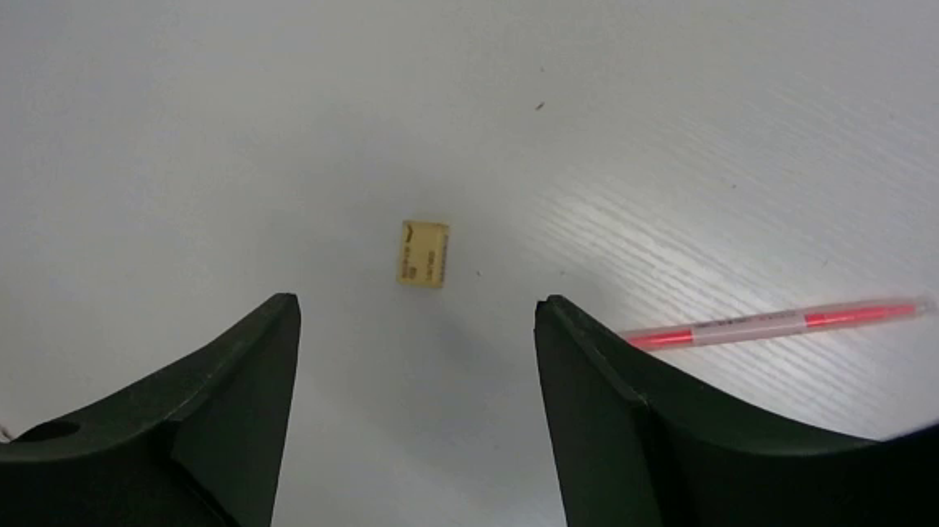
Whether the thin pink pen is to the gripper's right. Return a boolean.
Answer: True
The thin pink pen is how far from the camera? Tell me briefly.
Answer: The camera is 28.7 cm from the thin pink pen.
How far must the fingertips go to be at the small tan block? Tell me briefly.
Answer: Estimated at 17.3 cm.
